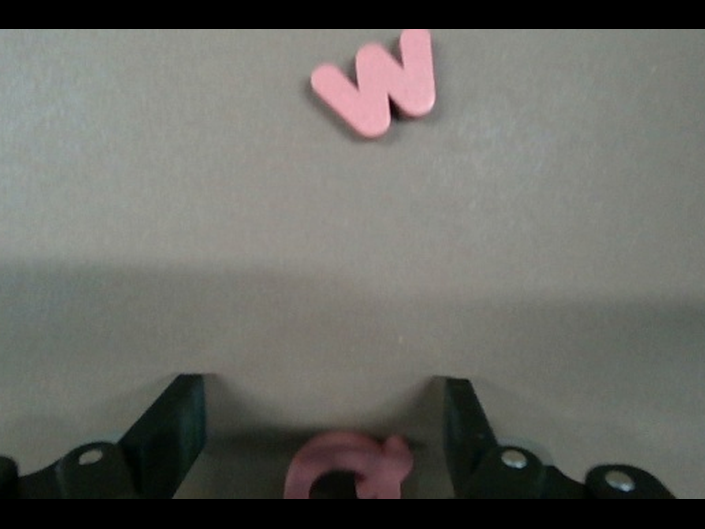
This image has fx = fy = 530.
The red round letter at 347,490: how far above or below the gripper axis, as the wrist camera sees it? down 0.4in
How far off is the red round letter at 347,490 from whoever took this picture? 5.5in
